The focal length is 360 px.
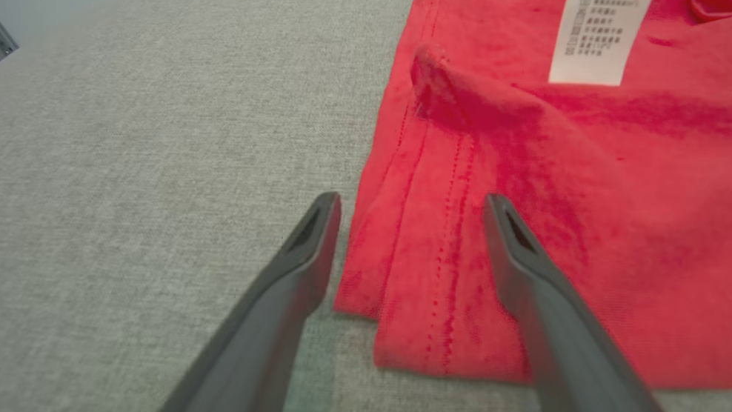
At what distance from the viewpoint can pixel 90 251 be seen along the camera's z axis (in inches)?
4.90

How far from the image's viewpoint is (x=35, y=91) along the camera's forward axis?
198 mm

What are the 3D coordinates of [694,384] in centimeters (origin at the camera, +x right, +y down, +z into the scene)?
(7.9, 4.3, 8.0)

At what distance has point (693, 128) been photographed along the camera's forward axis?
4.27 inches

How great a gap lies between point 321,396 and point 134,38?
23.5 centimetres

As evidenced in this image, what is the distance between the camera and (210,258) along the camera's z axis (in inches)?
4.62

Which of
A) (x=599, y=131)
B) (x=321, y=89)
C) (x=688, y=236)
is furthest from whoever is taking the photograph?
(x=321, y=89)

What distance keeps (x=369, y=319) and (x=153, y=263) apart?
2.75 inches

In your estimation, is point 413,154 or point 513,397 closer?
point 513,397

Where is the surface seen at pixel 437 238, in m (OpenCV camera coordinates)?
(0.021, 0.009, 0.102)

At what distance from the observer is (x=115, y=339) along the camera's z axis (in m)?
0.11

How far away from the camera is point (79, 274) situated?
0.12 meters

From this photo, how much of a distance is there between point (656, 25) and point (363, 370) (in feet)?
0.73

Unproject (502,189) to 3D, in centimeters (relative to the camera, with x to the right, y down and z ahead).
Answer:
(4.2, -0.5, 10.8)

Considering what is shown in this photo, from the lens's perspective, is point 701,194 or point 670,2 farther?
point 670,2

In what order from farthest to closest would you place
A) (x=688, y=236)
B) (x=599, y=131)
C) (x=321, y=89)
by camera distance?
(x=321, y=89) > (x=599, y=131) > (x=688, y=236)

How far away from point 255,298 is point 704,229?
0.366 feet

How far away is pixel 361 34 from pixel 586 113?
126mm

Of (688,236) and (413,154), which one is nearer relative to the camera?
(688,236)

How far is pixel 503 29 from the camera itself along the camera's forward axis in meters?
0.15

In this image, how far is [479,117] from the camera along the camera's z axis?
114 millimetres

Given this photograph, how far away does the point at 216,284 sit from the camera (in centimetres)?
11.2

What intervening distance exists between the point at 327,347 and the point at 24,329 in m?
0.09
